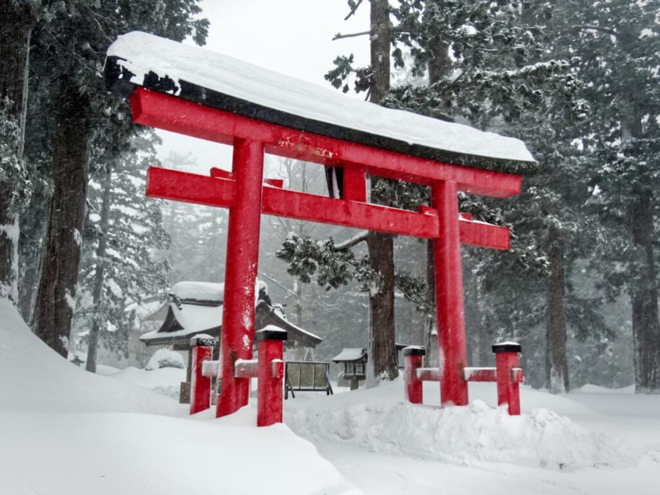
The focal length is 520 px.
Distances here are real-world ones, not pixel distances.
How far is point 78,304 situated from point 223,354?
19.1 meters

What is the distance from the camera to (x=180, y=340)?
19825 mm

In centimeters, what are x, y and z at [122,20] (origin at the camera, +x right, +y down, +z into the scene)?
(-382, -418, 962)

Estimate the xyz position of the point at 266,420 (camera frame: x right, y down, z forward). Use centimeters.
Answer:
(-58, 156, 472)

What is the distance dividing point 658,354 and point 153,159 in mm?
23620

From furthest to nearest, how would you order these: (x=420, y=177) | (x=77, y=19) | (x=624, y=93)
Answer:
(x=624, y=93) > (x=77, y=19) > (x=420, y=177)

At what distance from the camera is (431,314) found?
1315 centimetres

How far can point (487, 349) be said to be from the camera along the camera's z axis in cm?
3466

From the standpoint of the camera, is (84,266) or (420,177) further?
(84,266)

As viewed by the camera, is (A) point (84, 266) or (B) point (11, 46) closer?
(B) point (11, 46)

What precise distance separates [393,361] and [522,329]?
1549 centimetres

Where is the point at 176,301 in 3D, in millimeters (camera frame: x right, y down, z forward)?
(-6349, 2214, 21637)

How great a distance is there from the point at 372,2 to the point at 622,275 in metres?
13.2

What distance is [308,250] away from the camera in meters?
10.5

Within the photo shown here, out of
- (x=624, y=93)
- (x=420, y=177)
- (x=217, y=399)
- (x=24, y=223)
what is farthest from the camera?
(x=624, y=93)

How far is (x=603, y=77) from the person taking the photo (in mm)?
19100

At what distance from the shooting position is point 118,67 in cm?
529

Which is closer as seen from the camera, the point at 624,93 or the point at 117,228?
the point at 624,93

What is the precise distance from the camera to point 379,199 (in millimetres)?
11735

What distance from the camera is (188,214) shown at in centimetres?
6037

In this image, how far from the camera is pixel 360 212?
6821mm

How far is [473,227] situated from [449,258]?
2.69 ft

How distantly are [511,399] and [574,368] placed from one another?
35389 mm
